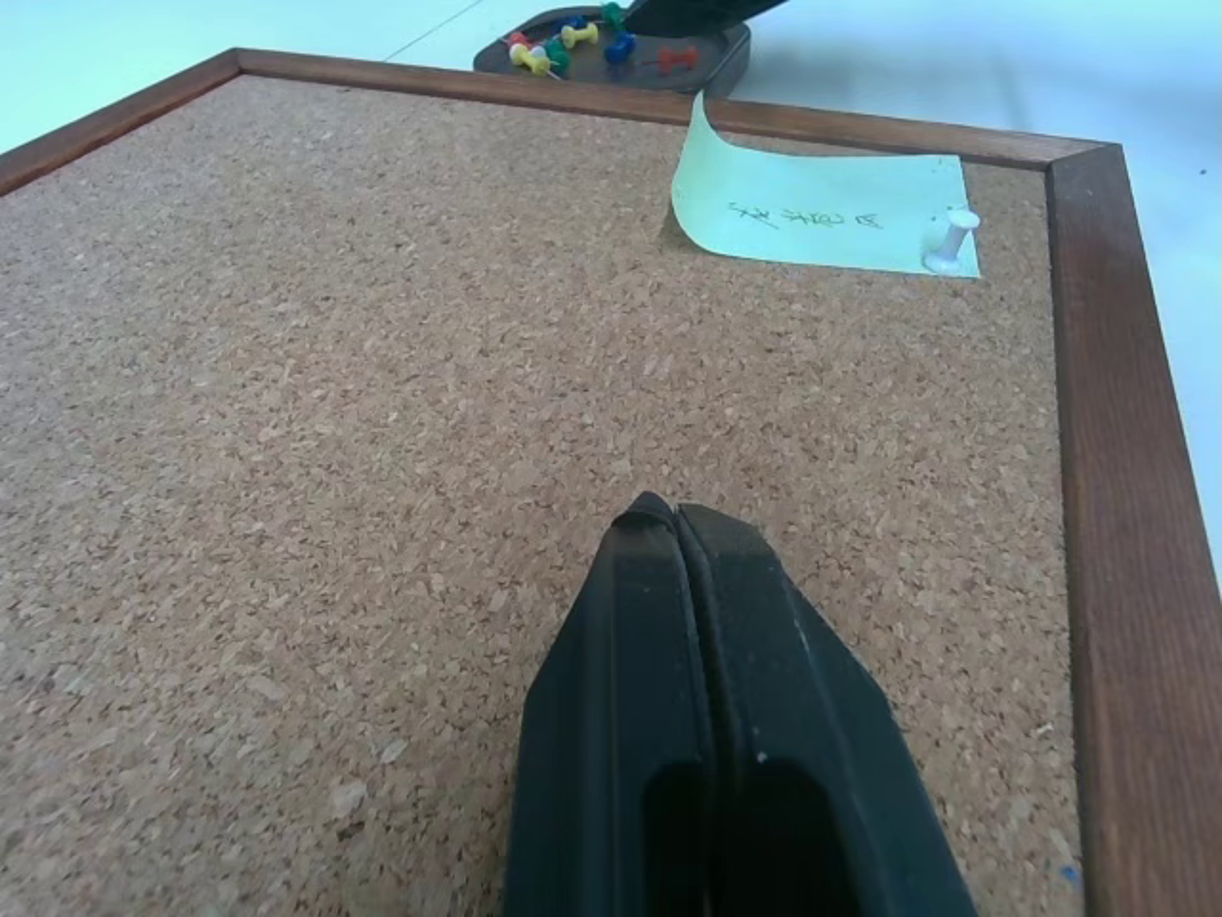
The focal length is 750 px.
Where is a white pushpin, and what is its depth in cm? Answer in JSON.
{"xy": [944, 258], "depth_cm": 16.3}
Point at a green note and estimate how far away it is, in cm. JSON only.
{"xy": [842, 211], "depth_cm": 17.8}
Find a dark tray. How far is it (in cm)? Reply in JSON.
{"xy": [718, 67], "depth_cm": 26.0}
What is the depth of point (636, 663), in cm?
6.6
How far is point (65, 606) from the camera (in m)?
0.104
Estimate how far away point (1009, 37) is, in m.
0.306
